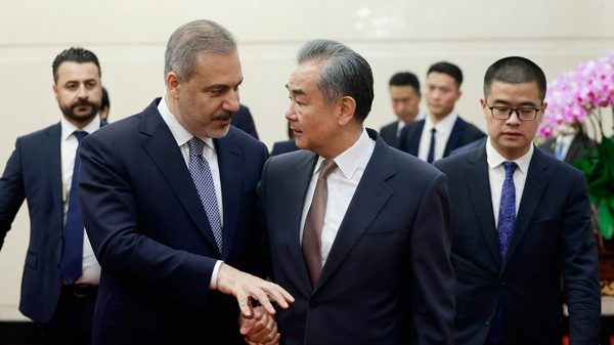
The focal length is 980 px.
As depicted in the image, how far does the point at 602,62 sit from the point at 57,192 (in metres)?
2.57

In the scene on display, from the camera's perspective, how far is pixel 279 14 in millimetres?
7305

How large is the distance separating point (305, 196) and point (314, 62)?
0.42 m

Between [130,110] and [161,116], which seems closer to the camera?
[161,116]

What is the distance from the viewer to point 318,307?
9.77 ft

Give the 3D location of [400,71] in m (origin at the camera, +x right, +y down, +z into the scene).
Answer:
(0.69, -0.75, 7.29)

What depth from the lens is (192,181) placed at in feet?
10.2

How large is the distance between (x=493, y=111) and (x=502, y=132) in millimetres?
103

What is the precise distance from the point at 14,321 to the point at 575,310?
494 centimetres

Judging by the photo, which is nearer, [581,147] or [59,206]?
[59,206]

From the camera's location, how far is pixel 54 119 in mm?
7398

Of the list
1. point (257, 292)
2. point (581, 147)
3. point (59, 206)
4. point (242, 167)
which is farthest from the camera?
point (581, 147)

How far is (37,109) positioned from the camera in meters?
7.39

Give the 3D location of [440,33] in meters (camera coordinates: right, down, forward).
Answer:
(0.98, -1.03, 7.26)

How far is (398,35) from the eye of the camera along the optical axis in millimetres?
7254

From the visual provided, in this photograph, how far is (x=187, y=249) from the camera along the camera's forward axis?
3.08 m

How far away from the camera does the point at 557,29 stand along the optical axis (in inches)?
285

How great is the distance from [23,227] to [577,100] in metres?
4.44

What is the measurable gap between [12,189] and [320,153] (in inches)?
75.6

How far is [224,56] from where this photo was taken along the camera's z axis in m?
3.07

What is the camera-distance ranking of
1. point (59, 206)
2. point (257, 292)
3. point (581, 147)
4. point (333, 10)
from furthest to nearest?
point (333, 10), point (581, 147), point (59, 206), point (257, 292)

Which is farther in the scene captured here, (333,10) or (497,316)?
(333,10)

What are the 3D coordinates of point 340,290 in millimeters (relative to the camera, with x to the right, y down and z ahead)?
(100, 353, 2957)
